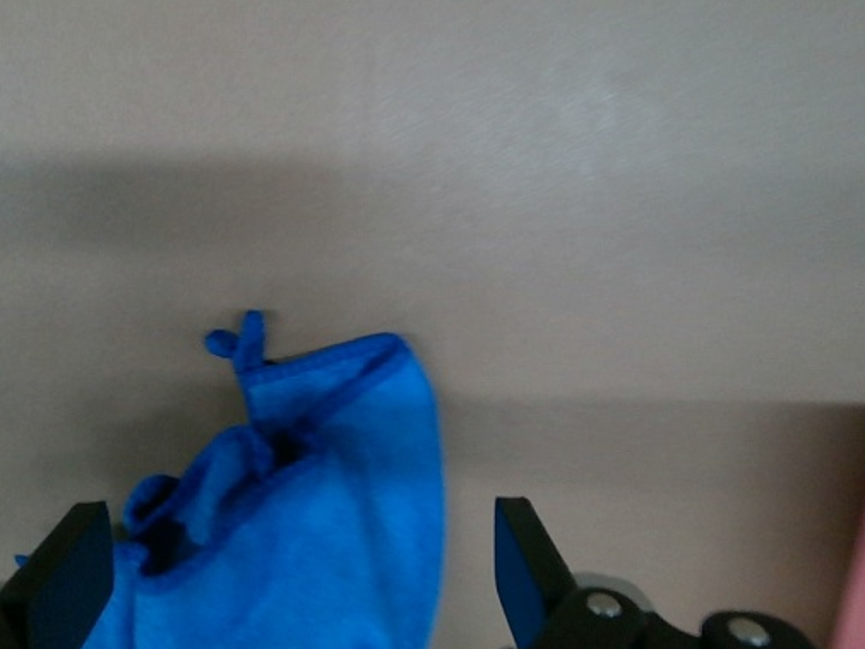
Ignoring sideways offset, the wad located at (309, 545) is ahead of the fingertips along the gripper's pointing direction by 4.5 cm.
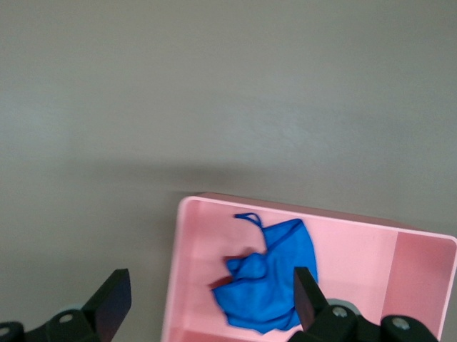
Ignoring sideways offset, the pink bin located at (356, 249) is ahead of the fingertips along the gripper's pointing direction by 24.2 cm.
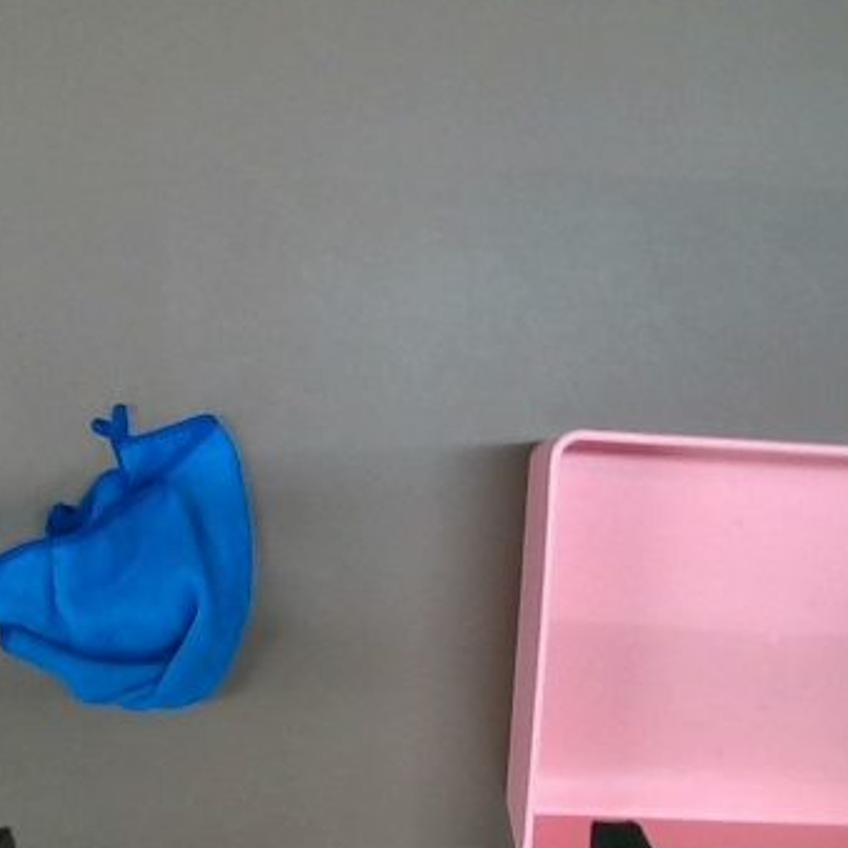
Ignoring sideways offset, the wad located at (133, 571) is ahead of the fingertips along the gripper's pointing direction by 35.5 cm.
